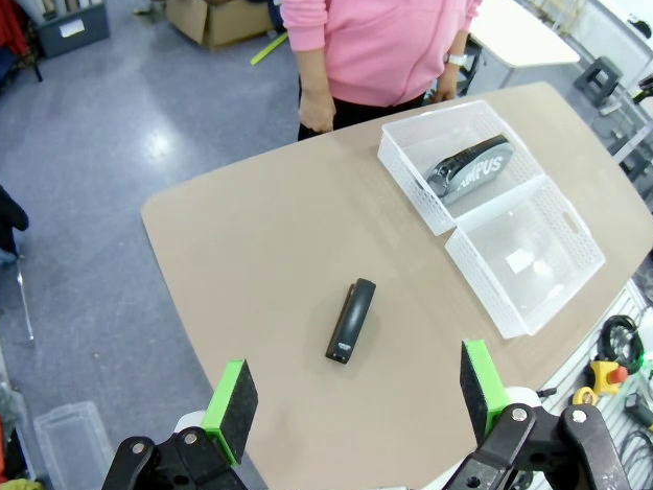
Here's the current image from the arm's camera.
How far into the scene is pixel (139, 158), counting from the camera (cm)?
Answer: Roughly 167.1 cm.
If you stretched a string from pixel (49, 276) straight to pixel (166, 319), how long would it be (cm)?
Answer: Roughly 59.7 cm.
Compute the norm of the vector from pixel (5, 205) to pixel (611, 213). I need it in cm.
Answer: Roughly 209.0 cm.
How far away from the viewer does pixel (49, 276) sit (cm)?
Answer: Roughly 132.7 cm.
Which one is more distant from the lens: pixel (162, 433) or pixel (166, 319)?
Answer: Pixel (166, 319).
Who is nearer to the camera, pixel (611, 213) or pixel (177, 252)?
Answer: Pixel (177, 252).
